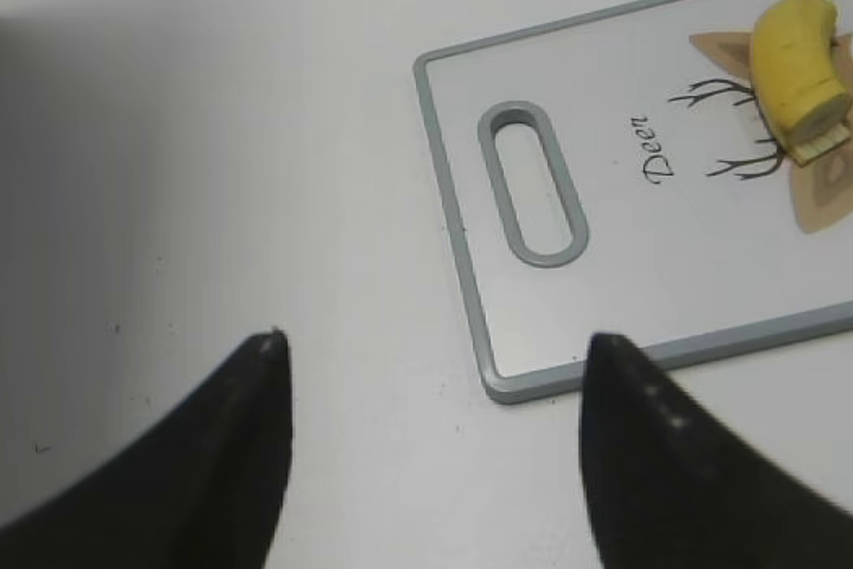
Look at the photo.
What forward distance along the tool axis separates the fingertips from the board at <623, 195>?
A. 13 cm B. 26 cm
B.
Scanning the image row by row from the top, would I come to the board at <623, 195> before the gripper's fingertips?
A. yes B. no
A.
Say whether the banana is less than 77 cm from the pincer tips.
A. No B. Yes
B.
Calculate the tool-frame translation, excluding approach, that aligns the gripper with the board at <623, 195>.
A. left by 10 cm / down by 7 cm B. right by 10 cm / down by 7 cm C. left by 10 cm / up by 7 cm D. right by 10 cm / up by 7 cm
B.
